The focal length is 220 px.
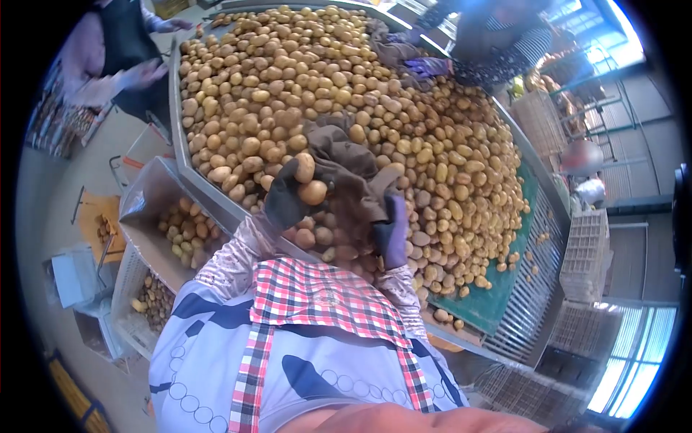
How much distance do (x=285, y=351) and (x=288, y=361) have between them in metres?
0.01

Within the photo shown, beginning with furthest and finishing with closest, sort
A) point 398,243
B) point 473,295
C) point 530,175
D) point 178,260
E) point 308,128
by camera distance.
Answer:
1. point 530,175
2. point 473,295
3. point 178,260
4. point 308,128
5. point 398,243

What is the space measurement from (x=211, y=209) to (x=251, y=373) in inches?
20.93

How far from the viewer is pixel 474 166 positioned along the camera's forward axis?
522 mm

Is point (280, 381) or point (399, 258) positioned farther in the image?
point (399, 258)

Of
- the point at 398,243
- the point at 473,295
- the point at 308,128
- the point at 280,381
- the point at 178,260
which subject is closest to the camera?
the point at 280,381

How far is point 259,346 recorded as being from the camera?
0.575ft

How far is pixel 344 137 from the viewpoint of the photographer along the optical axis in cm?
54.6

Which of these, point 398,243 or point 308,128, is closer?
point 398,243

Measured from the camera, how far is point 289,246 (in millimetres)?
492

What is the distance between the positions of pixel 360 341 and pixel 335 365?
46 millimetres

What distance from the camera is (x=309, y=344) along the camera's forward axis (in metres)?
0.20

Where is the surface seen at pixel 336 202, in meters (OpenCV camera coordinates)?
(-0.040, -0.045, 0.542)

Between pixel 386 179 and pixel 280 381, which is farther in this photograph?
pixel 386 179

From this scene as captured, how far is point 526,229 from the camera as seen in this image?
0.84m

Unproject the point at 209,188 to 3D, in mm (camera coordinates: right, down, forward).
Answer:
(-340, -76, 442)

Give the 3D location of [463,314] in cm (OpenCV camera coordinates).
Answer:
(40.8, 34.7, 69.1)

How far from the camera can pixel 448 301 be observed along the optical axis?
68.0 centimetres

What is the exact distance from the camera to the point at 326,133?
51.0 cm

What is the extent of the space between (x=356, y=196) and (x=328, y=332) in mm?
304

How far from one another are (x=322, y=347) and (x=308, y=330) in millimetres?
25

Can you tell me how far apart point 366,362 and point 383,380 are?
2.8 centimetres

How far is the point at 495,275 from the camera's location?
2.449 ft
